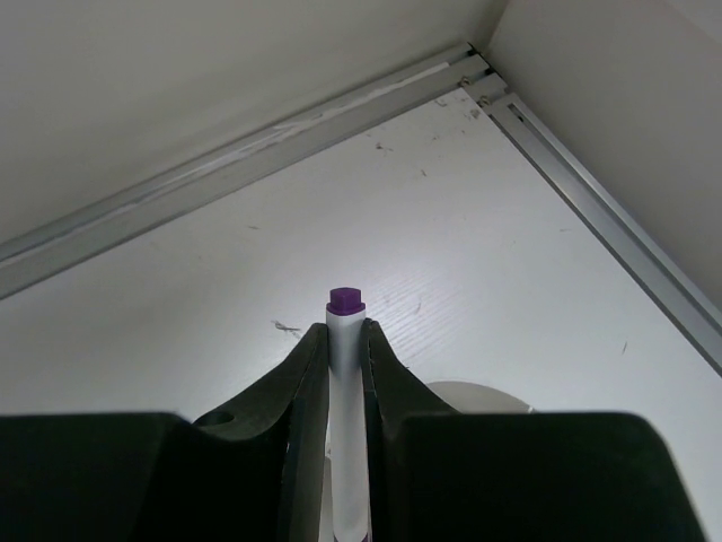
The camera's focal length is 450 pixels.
<question>So which is further, the spot at pixel x=151, y=158 or the spot at pixel x=49, y=481?</question>
<answer>The spot at pixel x=151, y=158.</answer>
<question>So which is further, the spot at pixel x=238, y=410 or the spot at pixel x=522, y=42?</question>
<answer>The spot at pixel x=522, y=42.</answer>
<question>Please report the distance between the lens and the spot at pixel x=323, y=47.</question>
<answer>350 mm.</answer>
<question>Tell me how far into the scene the spot at pixel x=518, y=207 sits, measured from the camera.</question>
<answer>380 mm.</answer>
